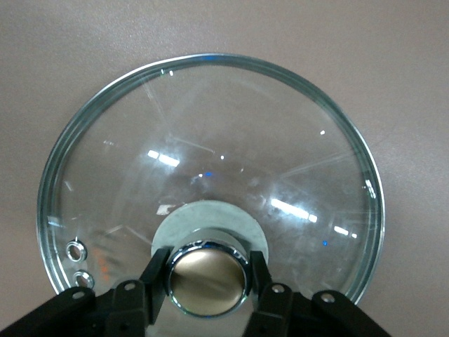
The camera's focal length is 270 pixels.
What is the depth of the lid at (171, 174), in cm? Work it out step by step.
Real size ~ 21.8 cm
Opposite edges: (44, 171), (378, 180)
Apparent size = sqrt((378 - 44)**2 + (180 - 171)**2) = 334 px
Depth = focal length * real size / apparent size = 270 * 21.8 / 334 = 17.6 cm
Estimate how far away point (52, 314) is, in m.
0.095
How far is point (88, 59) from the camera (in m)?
0.173
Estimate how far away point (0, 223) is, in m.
0.197
